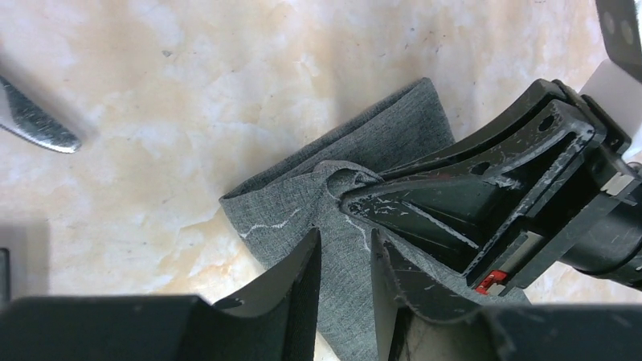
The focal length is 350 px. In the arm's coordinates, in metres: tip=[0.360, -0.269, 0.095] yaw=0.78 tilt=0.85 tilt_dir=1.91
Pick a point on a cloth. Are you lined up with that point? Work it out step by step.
Cloth: at (284, 203)
Where the gripper would land, going straight down: (309, 219)
Offset right in the picture ≈ -0.011 m
Offset up in the picture ≈ 0.008 m
Picture right, in the arm's axes = (cos(yaw), sin(yaw)) = (cos(0.78), sin(0.78)) = (0.711, 0.703)
Picture up, in the arm's axes = (-sin(yaw), cos(yaw)) = (-0.703, 0.711)
Move = offset right × picture right + offset up × picture up = -0.011 × (0.711, 0.703) + 0.008 × (-0.703, 0.711) = (-0.013, -0.002) m
New position = tip + move = (0.360, -0.269) + (-0.013, -0.002) = (0.347, -0.271) m
Length of the move = √((-0.013)² + (-0.002)²) = 0.013 m
Lined up (within 0.02 m)? 0.013 < 0.02, so yes
